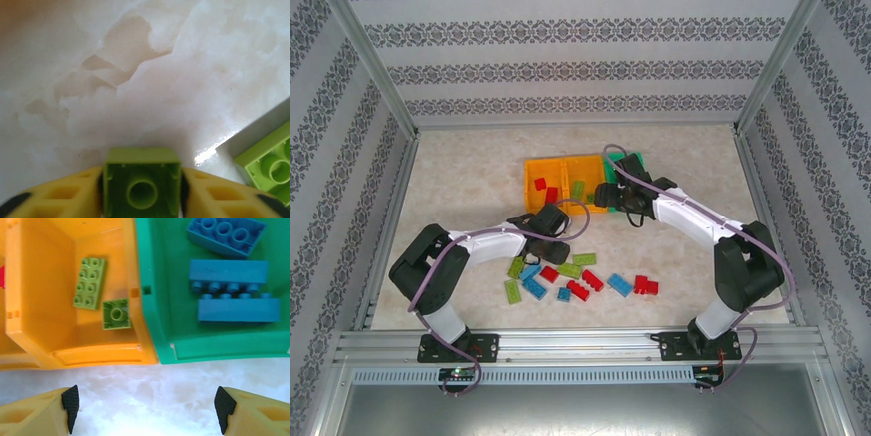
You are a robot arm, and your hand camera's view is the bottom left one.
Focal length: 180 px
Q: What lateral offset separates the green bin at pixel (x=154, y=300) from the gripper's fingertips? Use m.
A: 0.006 m to the right.
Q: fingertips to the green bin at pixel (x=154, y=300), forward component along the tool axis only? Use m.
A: Roughly 0.053 m.
